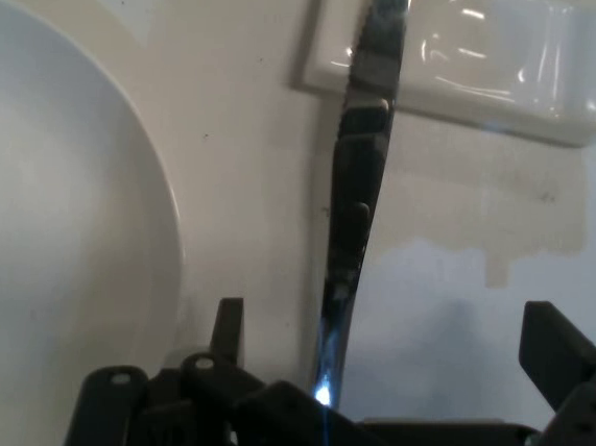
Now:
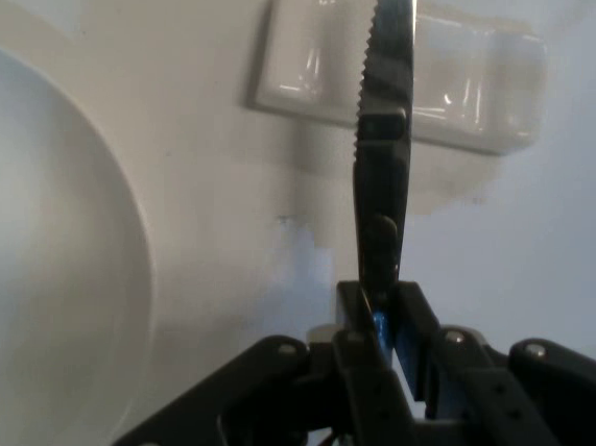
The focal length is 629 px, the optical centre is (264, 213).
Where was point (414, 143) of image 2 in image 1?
[478, 131]
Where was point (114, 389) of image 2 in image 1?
hidden
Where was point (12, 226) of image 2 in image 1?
[37, 210]
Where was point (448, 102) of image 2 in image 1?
[521, 82]
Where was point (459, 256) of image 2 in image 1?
[526, 259]
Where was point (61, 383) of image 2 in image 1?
[83, 381]
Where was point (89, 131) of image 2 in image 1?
[121, 108]
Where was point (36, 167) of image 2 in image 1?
[64, 147]
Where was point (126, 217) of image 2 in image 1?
[158, 202]
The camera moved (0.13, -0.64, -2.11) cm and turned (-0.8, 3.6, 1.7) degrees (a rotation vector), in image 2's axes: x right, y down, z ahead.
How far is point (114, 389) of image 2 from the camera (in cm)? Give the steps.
Match in image 1: hidden, so can't triangulate
Depth by eye ≈ 22.9 cm
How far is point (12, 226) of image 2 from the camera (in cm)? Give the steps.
Match in image 1: (37, 210)
Lens distortion: small
With the camera's turn undone = (37, 210) rotated by (0.8, -3.6, -1.7) degrees = (-9, 209)
Parallax in x = -9 − 12 = -21 px
Pixels from centre = -9 − 264 = -273 px
Depth = (focal length × move right − pixels from centre × move ahead) / parallax = (629 × 0.13 − (-273) × (-2.11)) / (-21) = (81.77 − 576.03) / (-21) = -494.26 / (-21) = 23.5 cm
